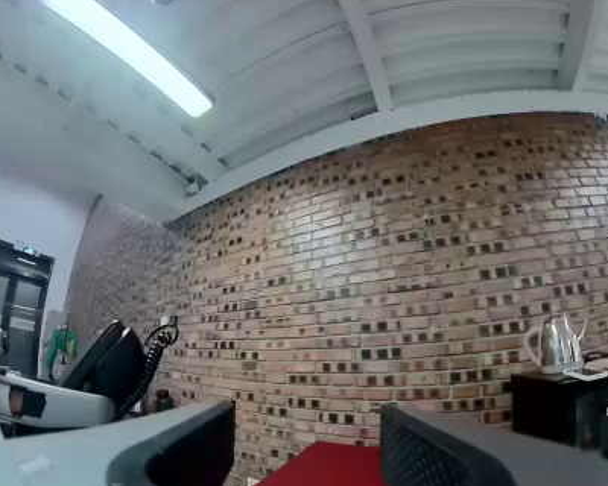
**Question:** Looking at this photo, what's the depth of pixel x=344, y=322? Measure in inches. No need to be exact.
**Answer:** About 40 in.

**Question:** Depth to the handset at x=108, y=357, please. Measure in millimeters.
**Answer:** About 151 mm.

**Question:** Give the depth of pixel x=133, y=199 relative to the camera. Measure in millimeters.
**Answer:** About 2003 mm.

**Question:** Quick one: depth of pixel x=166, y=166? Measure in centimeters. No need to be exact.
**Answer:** About 211 cm.

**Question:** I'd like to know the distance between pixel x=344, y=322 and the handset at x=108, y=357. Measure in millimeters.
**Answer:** About 987 mm.

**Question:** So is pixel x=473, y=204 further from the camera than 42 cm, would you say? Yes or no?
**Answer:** Yes.

